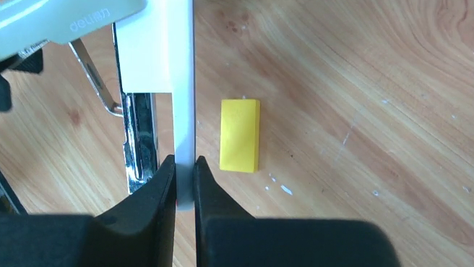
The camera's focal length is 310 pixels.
1. To grasp the yellow block, what opening width is needed? (in mm)
about 27 mm
2. How far from the camera would you say the yellow block is? (in mm)
about 214 mm
3. What would a ruler say the yellow block is, lengthwise? (in mm)
about 50 mm
